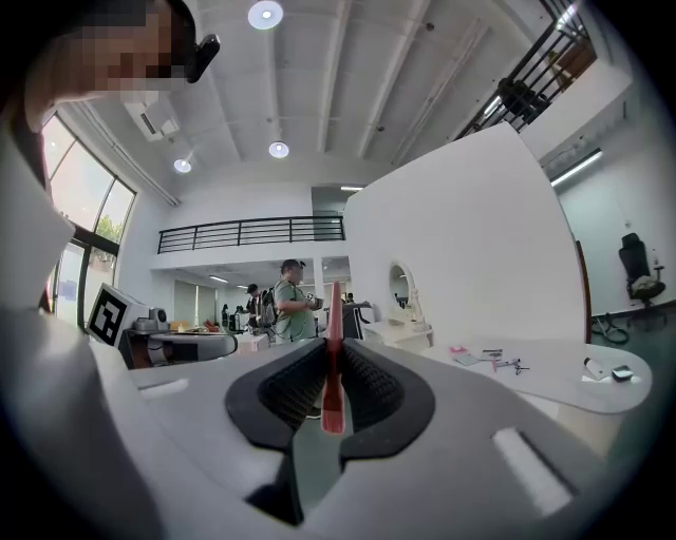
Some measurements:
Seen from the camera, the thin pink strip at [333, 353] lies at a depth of 9.9 centimetres.
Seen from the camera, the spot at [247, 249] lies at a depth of 401.5 centimetres.
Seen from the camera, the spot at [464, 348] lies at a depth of 76.8 centimetres.
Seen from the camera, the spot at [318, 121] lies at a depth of 379.3 centimetres.
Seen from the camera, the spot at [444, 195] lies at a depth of 117.3 centimetres.
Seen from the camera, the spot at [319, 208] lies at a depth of 570.1 centimetres.
